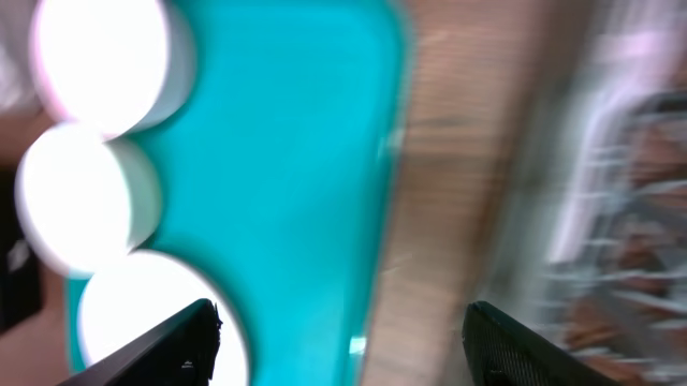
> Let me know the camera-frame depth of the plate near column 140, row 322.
About 340 mm from the camera.
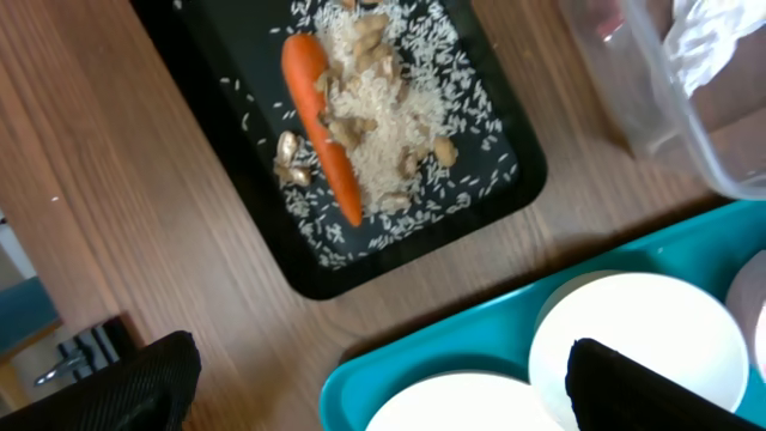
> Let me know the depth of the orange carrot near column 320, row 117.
About 255 mm from the camera.
